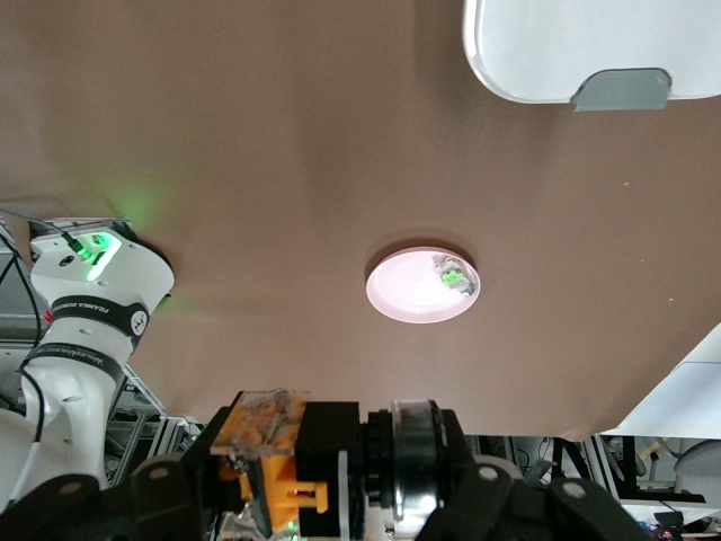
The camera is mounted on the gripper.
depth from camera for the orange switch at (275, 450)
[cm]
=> 11.6
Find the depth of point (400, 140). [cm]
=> 53.0
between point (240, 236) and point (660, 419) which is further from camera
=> point (660, 419)
